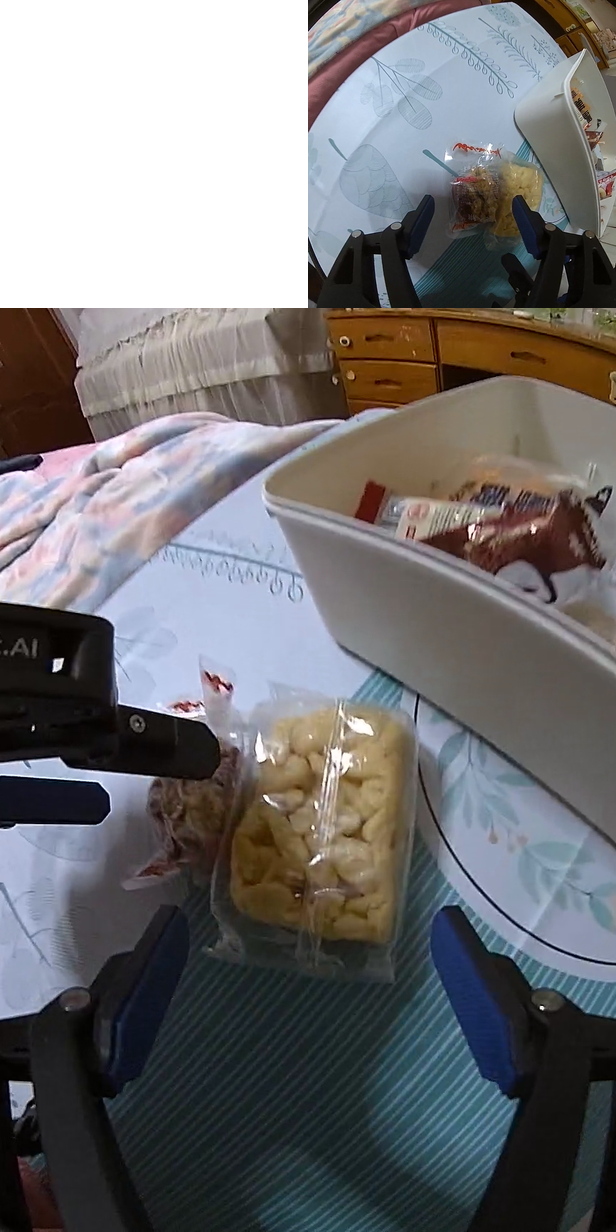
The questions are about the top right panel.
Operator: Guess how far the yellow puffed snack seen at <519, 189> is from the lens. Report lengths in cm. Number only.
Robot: 14.1
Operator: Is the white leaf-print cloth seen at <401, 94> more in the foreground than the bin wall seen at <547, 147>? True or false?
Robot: true
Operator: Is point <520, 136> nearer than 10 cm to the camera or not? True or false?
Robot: false
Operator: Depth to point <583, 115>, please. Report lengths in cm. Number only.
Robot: 14.7
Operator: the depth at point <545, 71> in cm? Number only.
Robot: 21.0
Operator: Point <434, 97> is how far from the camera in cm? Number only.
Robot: 13.9
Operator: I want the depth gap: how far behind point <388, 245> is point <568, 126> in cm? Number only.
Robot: 4.8
